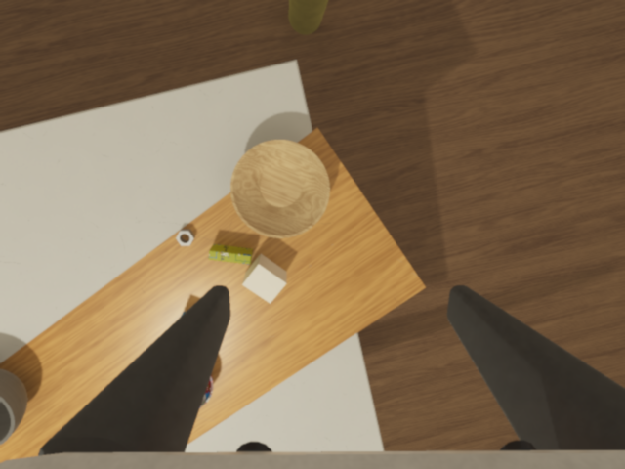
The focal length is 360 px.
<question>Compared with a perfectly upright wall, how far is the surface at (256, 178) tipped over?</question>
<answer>49 deg</answer>
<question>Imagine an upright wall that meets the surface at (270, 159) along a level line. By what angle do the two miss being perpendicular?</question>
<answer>43 deg</answer>
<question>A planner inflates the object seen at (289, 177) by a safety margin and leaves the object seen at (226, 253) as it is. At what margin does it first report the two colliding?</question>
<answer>3 cm</answer>
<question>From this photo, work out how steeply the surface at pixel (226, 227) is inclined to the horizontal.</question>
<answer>0 deg</answer>
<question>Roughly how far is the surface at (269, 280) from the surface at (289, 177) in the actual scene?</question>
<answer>13 cm</answer>
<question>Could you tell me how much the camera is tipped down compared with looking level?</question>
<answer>73 deg</answer>
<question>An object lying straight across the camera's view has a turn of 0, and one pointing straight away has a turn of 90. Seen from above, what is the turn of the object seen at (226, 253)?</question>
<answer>9 deg</answer>
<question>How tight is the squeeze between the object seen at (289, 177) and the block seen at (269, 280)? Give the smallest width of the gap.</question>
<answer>4 cm</answer>
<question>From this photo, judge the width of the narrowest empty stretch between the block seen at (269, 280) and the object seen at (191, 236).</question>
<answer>8 cm</answer>
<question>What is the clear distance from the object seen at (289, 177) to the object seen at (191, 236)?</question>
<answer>8 cm</answer>
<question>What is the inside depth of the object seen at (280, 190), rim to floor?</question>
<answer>3 cm</answer>
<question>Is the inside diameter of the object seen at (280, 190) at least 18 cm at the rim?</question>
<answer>no</answer>
